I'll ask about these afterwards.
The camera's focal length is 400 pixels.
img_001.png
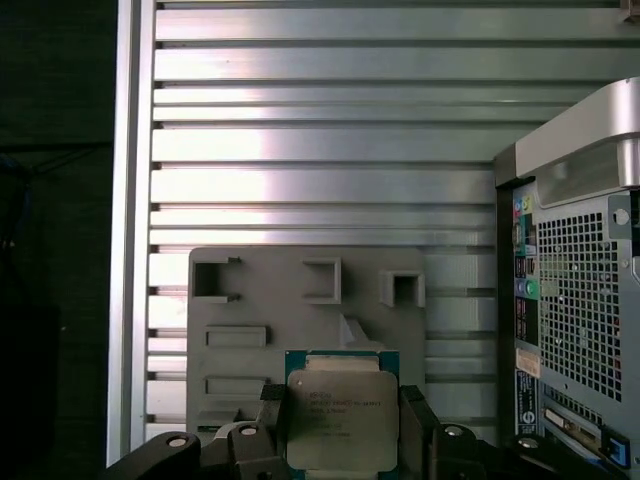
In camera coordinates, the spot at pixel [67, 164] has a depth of 4 ft.
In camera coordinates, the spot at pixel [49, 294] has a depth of 4 ft.
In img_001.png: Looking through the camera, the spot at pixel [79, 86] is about 4 ft away.
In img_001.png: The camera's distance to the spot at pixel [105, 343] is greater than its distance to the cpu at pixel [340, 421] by 3 ft.
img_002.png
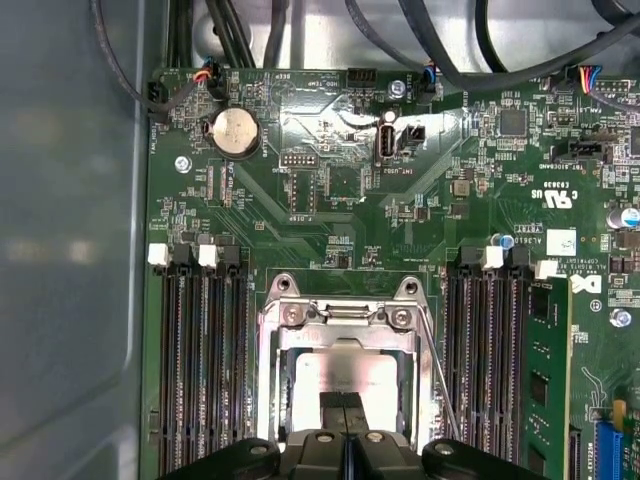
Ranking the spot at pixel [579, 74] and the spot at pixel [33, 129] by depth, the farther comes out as the spot at pixel [579, 74].
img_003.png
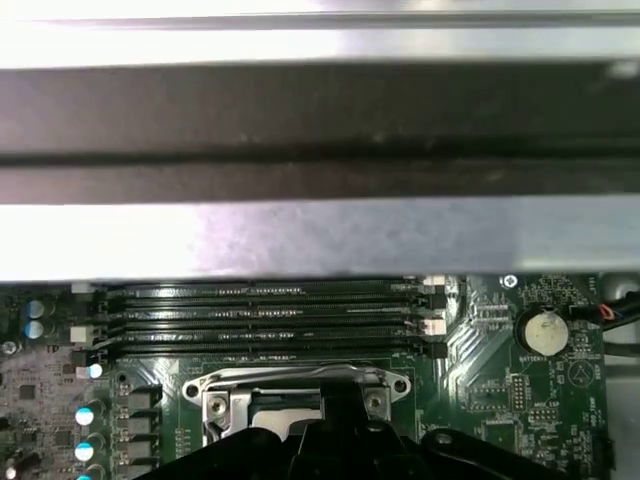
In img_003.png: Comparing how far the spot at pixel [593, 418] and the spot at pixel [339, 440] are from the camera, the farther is the spot at pixel [593, 418].
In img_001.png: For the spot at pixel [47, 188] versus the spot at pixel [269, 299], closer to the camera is the spot at pixel [269, 299].
